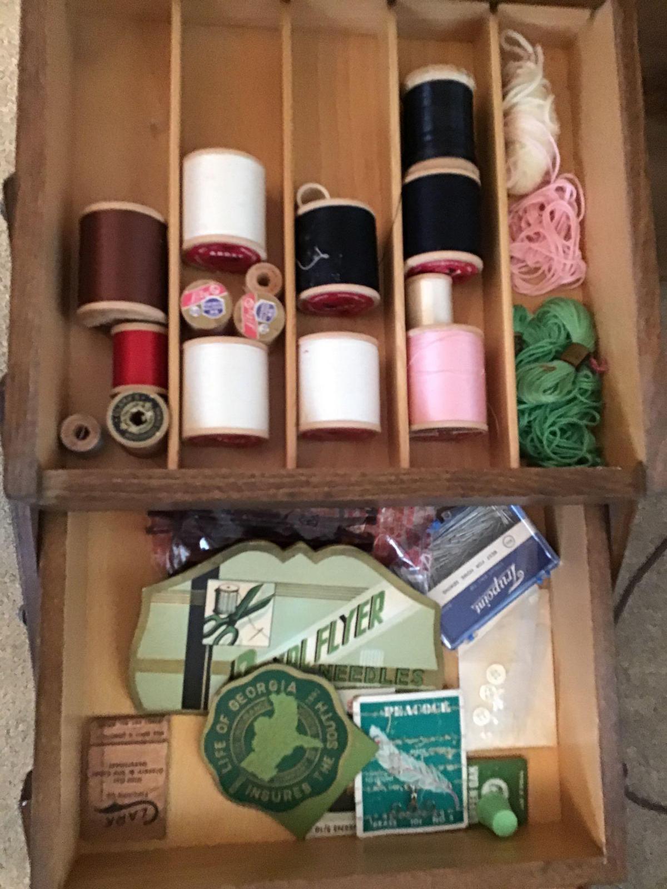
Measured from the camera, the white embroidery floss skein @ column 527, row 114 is 51 cm away.
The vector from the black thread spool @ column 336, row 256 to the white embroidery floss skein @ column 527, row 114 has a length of 11 cm.
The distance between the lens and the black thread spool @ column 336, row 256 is 48 cm.
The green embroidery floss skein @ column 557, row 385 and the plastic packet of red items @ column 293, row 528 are 13 cm apart.
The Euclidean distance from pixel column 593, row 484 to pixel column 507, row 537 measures 7 cm.
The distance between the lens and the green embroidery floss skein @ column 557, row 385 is 50 cm.
